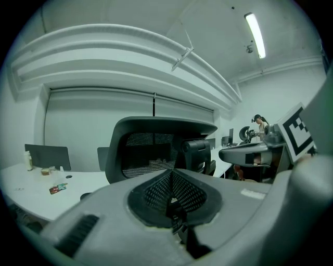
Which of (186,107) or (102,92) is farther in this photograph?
(186,107)

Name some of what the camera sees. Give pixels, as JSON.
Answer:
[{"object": "mesh backrest", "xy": [151, 151]}]

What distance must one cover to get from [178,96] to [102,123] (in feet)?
4.16

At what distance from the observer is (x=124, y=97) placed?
0.97m

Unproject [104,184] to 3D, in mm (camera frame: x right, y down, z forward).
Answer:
(-487, 400, 423)

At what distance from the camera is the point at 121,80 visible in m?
0.82

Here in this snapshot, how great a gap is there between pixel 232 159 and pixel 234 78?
3.34 meters

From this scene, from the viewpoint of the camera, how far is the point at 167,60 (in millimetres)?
748

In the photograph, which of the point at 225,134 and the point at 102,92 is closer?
the point at 102,92

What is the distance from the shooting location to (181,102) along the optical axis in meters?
1.48

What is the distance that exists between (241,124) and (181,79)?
7.799 feet

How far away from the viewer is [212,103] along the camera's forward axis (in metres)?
1.78

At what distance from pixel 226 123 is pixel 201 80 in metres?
1.64

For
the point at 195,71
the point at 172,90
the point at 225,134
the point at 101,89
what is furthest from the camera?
the point at 225,134

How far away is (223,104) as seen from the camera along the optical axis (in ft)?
6.80

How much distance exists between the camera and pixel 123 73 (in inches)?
31.56

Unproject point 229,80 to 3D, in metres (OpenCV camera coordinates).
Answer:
(2.099, -1.774, 2.002)

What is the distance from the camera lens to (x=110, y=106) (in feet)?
2.89
